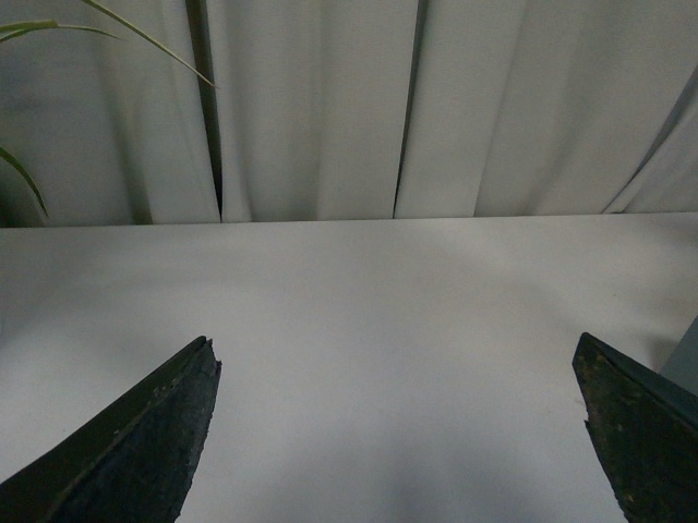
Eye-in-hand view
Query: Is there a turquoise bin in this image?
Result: No.
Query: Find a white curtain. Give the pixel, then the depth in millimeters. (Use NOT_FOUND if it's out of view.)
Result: (x=317, y=109), 461 mm
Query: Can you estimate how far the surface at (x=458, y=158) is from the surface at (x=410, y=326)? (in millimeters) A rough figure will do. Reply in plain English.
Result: Straight-line distance, the surface at (x=410, y=326) to the surface at (x=458, y=158): 215 mm.
